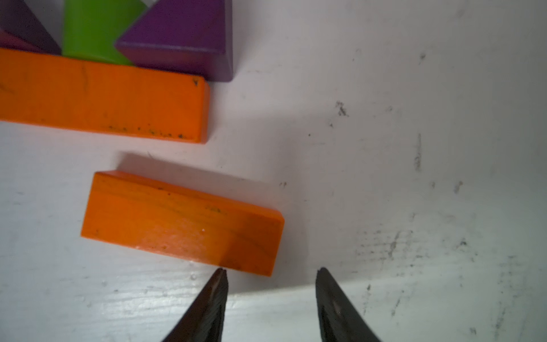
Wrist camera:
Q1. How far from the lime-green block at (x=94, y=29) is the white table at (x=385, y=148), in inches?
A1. 6.1 inches

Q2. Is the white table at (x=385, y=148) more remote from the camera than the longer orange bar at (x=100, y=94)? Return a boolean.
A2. true

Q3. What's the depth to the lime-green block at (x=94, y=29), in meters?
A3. 0.083 meters

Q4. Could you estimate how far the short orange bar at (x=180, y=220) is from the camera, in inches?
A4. 3.5 inches

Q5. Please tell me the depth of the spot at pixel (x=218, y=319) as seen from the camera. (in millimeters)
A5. 82 millimeters

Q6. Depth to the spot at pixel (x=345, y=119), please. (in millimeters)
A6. 111 millimeters

